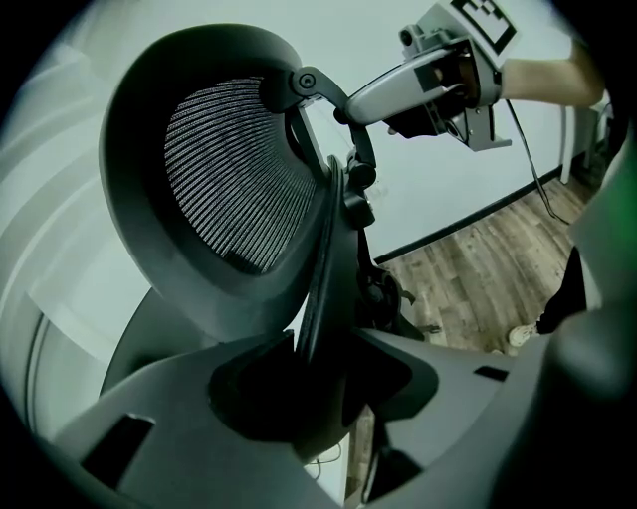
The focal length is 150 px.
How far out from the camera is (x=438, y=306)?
2.483 feet

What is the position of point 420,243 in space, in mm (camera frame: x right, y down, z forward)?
(755, -77, 998)

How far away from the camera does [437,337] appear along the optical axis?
672 mm

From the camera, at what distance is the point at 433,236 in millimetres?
945

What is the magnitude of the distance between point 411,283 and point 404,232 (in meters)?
0.37

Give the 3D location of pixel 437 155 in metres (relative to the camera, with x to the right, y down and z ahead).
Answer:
(0.628, -0.522, 0.592)

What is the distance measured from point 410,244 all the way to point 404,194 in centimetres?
41.0

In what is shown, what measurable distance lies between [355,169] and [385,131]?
64.8 centimetres

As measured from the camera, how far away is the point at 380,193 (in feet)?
2.62

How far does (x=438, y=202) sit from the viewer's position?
77.9cm

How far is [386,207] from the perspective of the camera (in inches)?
33.78

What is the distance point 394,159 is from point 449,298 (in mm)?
872

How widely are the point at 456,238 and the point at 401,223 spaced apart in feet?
1.48

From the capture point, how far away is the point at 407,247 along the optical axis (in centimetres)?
104.7

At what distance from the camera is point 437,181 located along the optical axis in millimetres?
691

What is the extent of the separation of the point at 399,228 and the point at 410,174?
36.7 cm

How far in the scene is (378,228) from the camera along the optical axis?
3.171 feet

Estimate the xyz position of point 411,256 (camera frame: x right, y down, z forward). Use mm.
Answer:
(704, 28, 1043)
